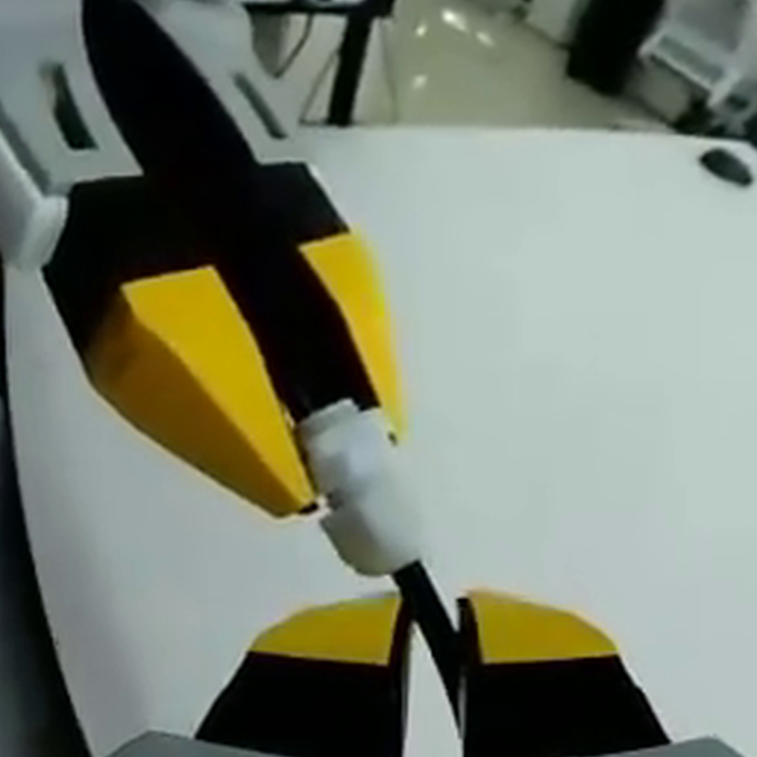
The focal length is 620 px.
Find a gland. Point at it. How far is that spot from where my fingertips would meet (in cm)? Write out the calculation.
Where the fingertips would meet: at (429, 576), depth ≈ 12.5 cm
Gland: at (353, 459), depth ≈ 10.4 cm
Forward = object depth − fingertip depth = 10.4 − 12.5 = -2.1 cm
Right of the fingertips ≈ -1.4 cm
Down from the fingertips ≈ -3.3 cm
Distance = √(forward² + right² + down²) = √((-2.1)² + (-1.4)² + (-3.3)²) = 4.2 cm
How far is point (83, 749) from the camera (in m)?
0.192
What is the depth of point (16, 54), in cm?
9.1
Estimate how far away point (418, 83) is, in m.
2.844
